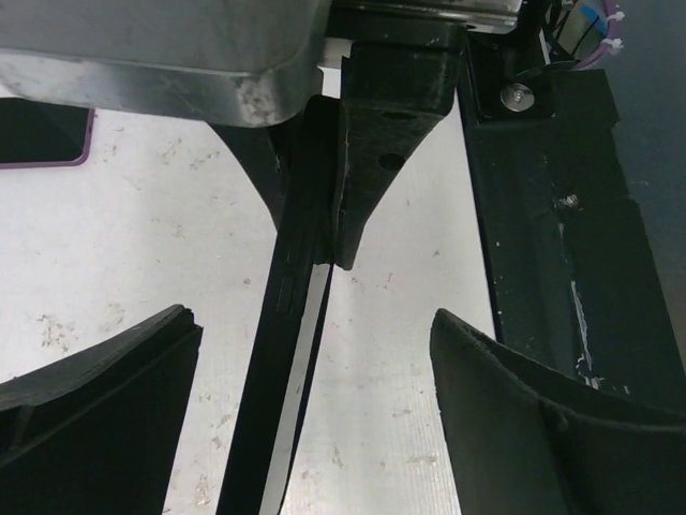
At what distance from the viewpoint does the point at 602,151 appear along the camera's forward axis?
16.39 inches

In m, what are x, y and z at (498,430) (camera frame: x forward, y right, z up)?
(0.086, 0.029, -0.032)

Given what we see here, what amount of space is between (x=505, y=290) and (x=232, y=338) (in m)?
0.221

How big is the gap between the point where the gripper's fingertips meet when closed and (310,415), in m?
0.219

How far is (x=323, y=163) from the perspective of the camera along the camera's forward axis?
13.9 cm

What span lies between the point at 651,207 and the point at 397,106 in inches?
15.48

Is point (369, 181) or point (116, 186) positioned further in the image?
point (116, 186)

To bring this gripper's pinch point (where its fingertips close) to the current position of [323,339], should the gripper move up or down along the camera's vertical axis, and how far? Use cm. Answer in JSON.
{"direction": "down", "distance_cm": 4.5}

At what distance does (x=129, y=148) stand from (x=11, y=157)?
10.3 centimetres

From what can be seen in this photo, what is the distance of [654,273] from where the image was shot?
38.2 centimetres

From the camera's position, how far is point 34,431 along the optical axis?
0.217 feet

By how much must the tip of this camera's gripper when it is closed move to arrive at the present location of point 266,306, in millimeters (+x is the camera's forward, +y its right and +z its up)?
(-18, -11, 5)

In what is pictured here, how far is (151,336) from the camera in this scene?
0.361ft

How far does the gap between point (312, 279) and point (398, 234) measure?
0.258 metres

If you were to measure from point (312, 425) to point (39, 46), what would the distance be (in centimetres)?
33.0

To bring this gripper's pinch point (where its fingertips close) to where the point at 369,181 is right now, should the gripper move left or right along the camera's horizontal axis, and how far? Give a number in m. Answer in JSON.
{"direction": "right", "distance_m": 0.019}

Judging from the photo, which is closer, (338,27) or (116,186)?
(338,27)

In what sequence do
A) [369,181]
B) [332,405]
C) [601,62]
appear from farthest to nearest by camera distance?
1. [601,62]
2. [332,405]
3. [369,181]

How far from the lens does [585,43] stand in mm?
444

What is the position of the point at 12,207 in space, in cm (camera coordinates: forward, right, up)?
(39.3, -29.1, 4.4)

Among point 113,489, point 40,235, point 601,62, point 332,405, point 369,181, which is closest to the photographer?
point 113,489

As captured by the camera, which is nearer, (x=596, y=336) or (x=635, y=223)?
(x=596, y=336)

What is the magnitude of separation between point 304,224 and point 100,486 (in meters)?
0.081

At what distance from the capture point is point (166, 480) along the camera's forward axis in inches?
4.63

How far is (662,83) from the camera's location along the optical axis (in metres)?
0.442

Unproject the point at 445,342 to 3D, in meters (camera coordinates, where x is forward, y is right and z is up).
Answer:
(0.128, 0.028, -0.023)

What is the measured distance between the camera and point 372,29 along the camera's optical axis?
0.092m
